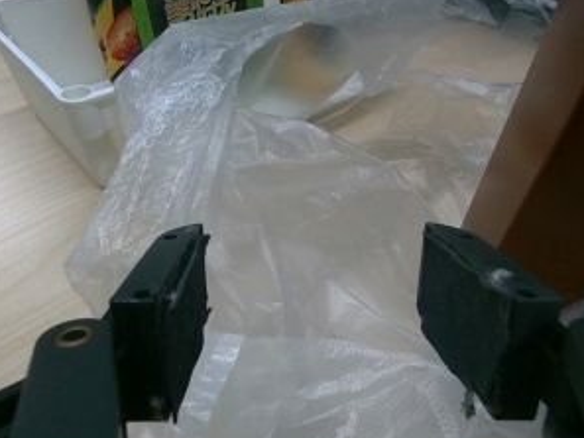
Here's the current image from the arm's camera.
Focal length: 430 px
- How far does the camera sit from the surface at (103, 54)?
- around 36.3 cm
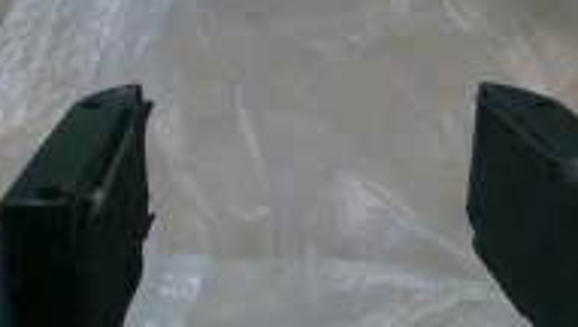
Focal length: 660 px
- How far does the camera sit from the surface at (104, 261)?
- around 7.8 cm
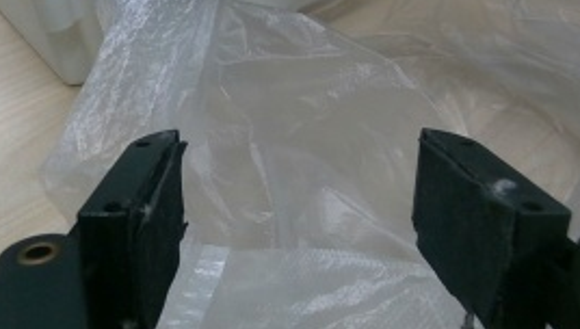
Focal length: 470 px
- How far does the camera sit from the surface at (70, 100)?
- around 27.4 cm
